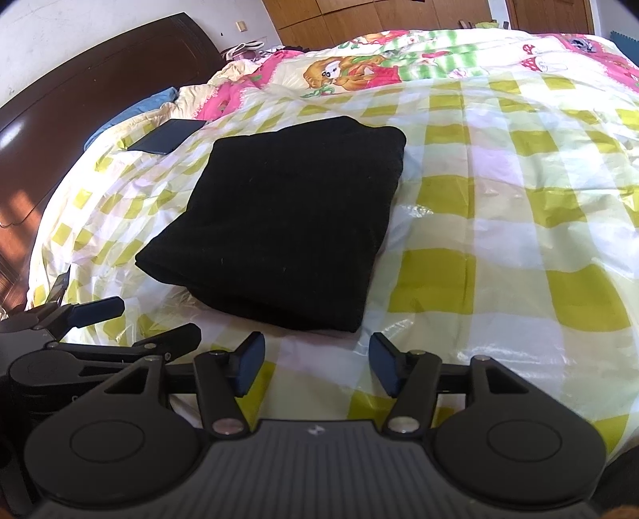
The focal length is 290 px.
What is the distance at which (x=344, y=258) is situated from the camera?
7.03 inches

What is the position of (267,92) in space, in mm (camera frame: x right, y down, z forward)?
(-139, -518, 760)

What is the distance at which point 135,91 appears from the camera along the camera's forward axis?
2.938ft

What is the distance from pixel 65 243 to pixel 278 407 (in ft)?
2.417

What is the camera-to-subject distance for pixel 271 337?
0.620 feet

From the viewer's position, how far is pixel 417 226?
8.90 inches

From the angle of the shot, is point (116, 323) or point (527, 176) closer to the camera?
point (527, 176)

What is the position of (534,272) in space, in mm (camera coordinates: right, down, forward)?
(150, 3, 162)

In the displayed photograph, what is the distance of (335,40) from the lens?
1.801 metres

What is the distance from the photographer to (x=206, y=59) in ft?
3.880

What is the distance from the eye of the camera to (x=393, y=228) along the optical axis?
231 millimetres

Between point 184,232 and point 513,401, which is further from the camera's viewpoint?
point 184,232

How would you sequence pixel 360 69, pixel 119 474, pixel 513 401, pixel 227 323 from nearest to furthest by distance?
1. pixel 119 474
2. pixel 513 401
3. pixel 227 323
4. pixel 360 69

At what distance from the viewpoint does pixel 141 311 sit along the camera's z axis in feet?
0.866

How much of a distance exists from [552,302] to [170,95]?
115.9cm

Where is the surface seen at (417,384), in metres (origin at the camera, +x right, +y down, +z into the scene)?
(0.028, 0.031, 0.072)

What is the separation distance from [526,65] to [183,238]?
722mm

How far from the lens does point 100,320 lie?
0.656 ft

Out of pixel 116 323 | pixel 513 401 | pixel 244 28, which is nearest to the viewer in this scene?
pixel 513 401

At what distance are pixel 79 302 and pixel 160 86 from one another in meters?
1.103

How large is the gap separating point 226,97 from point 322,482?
1.057 meters

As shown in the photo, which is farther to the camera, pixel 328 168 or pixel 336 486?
pixel 328 168

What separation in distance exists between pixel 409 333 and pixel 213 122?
80.1cm
